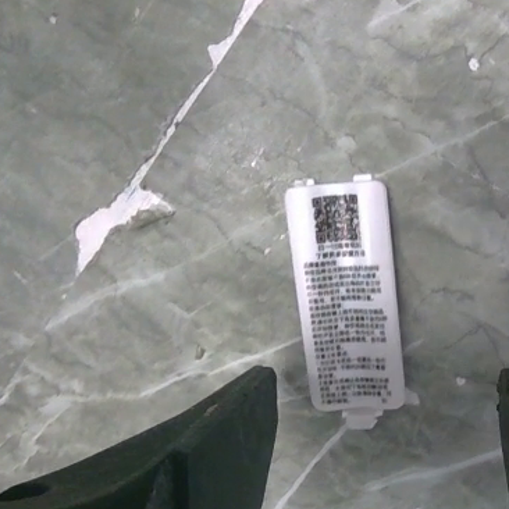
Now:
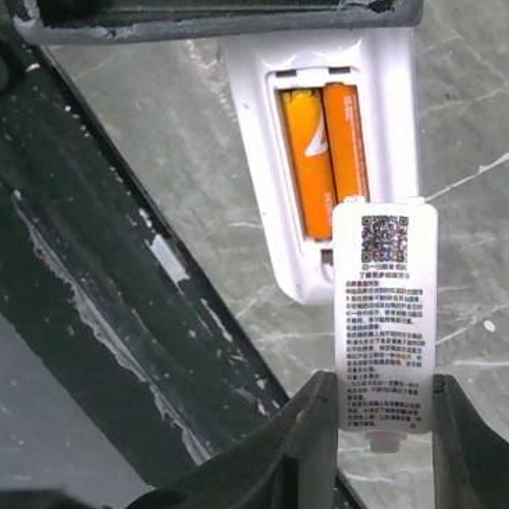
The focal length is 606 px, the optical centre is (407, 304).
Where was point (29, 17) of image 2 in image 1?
moved
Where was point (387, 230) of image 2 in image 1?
moved
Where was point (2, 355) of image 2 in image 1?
out of view
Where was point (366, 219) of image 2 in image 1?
moved
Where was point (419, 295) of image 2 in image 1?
moved
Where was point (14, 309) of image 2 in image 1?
out of view
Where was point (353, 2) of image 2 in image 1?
moved
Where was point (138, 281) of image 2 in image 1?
out of view
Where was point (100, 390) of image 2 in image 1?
out of view
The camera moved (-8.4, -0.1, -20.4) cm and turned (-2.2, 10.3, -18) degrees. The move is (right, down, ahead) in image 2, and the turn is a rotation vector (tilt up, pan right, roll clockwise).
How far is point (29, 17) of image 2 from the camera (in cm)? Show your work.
Match in image 1: it moved, so can't triangulate
Depth: about 11.8 cm
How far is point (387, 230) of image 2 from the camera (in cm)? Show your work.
Match in image 1: it moved, so can't triangulate
Depth: about 14.1 cm
